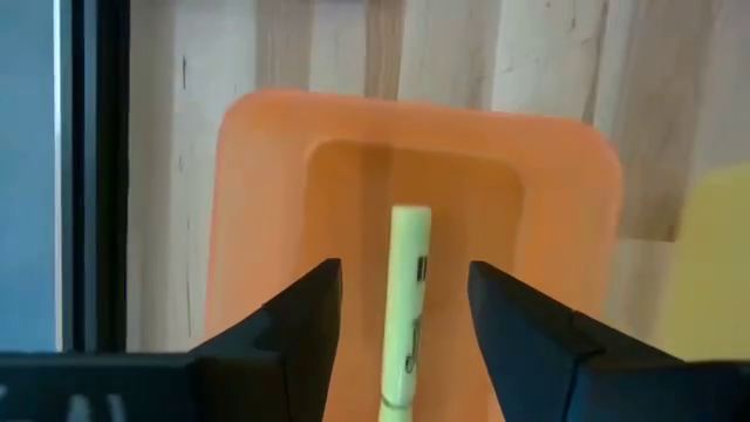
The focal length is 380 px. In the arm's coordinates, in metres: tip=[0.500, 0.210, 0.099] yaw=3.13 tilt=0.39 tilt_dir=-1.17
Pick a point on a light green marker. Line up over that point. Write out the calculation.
Light green marker: pixel (410, 218)
Going straight down, the gripper lands at: (425, 255)
Offset right in the picture ≈ -0.003 m
Offset up in the picture ≈ 0.018 m
Picture right, in the arm's axes = (cos(yaw), sin(yaw)) = (cos(3.13), sin(3.13)) = (-1.000, 0.012)
Picture up, in the arm's axes = (-sin(yaw), cos(yaw)) = (-0.012, -1.000)
Move = offset right × picture right + offset up × picture up = -0.003 × (-1.000, 0.012) + 0.018 × (-0.012, -1.000) = (0.003, -0.018) m
Target = tip + move = (0.500, 0.210) + (0.003, -0.018) = (0.503, 0.192) m
Distance to move = √(0.003² + (-0.018)²) = 0.018 m
Already lined up (within 0.02 m)? 0.018 < 0.02, so yes
